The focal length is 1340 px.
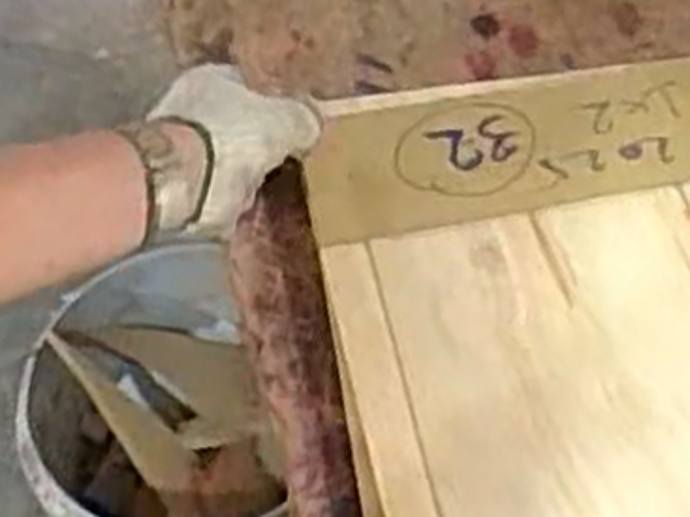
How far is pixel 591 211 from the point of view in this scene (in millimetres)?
721

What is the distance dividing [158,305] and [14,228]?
2.406ft

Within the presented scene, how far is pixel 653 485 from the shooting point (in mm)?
644

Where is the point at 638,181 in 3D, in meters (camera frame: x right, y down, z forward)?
(0.162, -0.042, 0.727)

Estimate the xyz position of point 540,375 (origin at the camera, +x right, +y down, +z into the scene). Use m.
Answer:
(0.099, 0.059, 0.673)

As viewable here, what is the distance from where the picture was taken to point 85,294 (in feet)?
3.956

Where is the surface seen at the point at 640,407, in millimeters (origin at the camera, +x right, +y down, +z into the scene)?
(147, 74, 659)

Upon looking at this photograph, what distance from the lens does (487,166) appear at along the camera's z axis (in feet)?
2.423

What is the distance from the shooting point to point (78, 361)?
1.234 m

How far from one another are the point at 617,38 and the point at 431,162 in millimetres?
151

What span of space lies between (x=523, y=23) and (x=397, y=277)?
20.2 centimetres

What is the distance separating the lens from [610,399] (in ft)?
2.174

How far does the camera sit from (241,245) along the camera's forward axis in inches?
29.23

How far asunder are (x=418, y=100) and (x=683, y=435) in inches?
9.67

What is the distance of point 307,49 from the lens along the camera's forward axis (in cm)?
81.1

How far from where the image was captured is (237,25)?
2.695 ft
